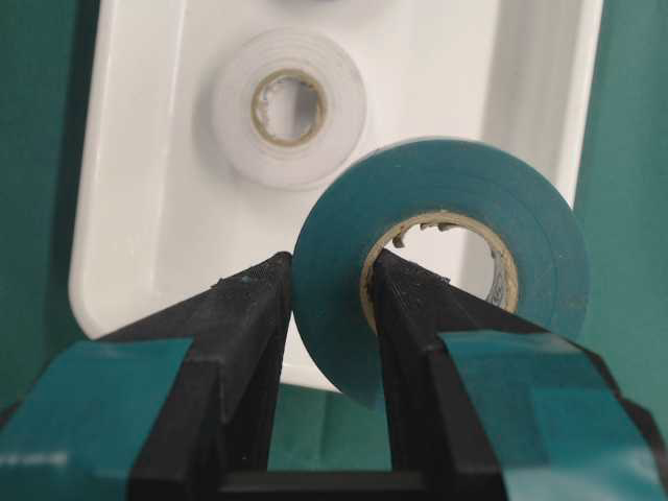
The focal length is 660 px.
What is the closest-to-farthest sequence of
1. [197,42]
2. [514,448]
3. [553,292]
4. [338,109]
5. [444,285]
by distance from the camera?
[514,448] < [444,285] < [553,292] < [338,109] < [197,42]

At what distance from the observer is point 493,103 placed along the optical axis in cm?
32.5

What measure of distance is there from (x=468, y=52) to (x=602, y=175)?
89 mm

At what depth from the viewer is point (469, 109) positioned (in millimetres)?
327

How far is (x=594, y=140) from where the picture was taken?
1.049 feet

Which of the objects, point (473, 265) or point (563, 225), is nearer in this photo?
point (563, 225)

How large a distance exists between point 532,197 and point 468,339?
0.06 meters

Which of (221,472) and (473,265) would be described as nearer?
(221,472)

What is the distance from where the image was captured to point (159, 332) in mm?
102

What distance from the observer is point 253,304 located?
121mm

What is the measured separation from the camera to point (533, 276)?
5.90 inches

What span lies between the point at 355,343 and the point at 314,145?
0.17m

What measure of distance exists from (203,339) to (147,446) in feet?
0.10

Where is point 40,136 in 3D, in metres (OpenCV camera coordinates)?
(-0.154, -0.059, 0.358)

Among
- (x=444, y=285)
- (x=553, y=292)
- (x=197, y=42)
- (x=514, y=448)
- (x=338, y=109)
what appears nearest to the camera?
(x=514, y=448)

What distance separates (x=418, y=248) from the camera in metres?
0.33

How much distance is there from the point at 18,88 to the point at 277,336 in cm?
28.8

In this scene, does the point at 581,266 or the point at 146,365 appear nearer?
the point at 146,365

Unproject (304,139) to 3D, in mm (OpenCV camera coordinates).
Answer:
(-10, -50, 315)

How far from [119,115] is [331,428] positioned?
0.620ft

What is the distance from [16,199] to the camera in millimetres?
361

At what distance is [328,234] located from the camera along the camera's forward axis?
15.3 centimetres

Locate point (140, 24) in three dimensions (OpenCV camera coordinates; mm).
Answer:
(-90, -108, 322)
